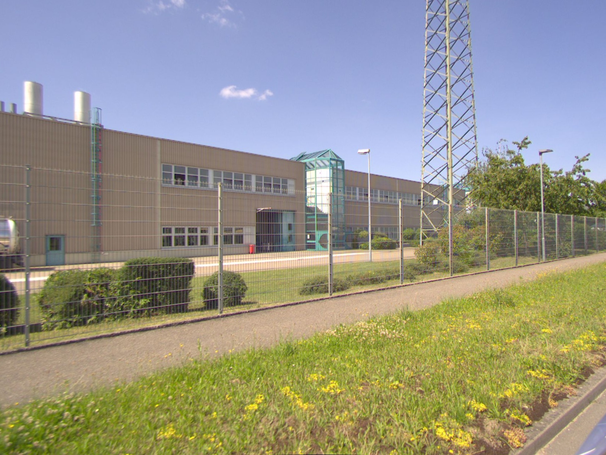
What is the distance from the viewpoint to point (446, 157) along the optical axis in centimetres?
2946

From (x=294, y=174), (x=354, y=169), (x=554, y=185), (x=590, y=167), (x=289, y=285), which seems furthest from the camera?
(x=354, y=169)

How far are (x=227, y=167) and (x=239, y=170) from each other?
4.55 ft

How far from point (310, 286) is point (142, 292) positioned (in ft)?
16.1

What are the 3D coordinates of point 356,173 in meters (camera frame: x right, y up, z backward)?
(7.51, 7.29, -51.89)

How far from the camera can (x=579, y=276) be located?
996 centimetres

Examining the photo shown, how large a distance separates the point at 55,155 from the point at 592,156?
1427 inches

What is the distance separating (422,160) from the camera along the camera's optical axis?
1113 inches

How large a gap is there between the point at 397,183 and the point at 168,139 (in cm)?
3661

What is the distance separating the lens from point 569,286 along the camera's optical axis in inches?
330

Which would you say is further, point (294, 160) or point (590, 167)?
point (294, 160)

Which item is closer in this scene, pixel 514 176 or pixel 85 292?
pixel 85 292

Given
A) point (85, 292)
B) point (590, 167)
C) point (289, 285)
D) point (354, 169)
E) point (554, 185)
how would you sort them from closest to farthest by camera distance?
point (85, 292), point (289, 285), point (554, 185), point (590, 167), point (354, 169)

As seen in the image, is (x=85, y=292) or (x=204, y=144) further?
(x=204, y=144)

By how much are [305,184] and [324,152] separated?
4239mm

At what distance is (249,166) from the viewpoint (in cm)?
3979

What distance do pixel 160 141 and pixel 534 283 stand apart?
31.8m

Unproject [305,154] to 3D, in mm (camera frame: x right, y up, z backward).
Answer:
(336, 8996, -48110)

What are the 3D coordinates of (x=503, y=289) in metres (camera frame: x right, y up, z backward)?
(4.22, -1.25, -7.74)

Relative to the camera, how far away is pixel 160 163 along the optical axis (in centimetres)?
3354

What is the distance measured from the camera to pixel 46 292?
26.8 feet

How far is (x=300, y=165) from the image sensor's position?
147ft

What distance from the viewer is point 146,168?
107 ft
